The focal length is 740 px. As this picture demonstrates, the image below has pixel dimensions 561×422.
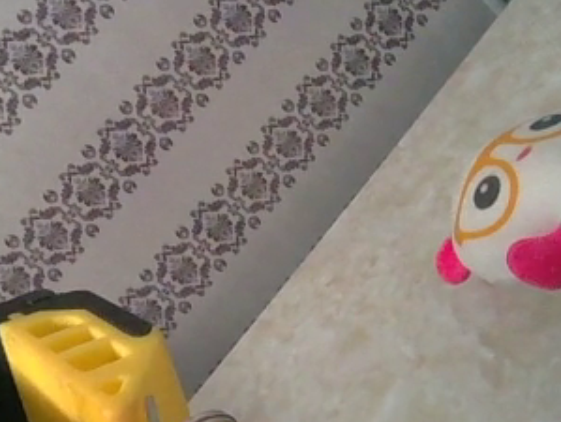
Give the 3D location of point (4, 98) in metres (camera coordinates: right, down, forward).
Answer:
(-0.270, -0.111, 0.695)

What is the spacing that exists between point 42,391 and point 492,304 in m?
0.43

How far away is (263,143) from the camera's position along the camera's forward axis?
2.656 ft

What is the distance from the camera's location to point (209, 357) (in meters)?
0.81

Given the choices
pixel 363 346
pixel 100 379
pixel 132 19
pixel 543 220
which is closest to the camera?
pixel 100 379

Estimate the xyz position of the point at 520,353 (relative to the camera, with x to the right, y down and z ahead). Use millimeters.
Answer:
(145, 88, 481)

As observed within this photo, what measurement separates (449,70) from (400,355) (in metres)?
0.44

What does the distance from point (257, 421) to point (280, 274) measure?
232 millimetres

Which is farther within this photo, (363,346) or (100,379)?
(363,346)

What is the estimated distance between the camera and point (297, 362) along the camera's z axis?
648 mm

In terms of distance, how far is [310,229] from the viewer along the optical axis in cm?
84.2

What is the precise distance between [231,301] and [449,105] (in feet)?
0.99

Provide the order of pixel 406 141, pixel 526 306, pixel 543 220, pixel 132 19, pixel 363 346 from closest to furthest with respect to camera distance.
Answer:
1. pixel 543 220
2. pixel 526 306
3. pixel 363 346
4. pixel 132 19
5. pixel 406 141

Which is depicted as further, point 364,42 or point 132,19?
point 364,42

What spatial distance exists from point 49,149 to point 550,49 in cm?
47.7

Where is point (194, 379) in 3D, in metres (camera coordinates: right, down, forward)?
(-0.096, 0.186, 0.811)

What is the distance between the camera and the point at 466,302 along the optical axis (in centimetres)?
54.9

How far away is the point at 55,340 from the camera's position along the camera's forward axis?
0.15 m

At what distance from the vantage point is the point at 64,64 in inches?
28.17

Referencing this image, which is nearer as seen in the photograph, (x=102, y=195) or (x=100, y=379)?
(x=100, y=379)

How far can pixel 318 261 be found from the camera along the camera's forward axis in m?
0.75

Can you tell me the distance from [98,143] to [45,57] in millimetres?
101

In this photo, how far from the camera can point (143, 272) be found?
773 mm
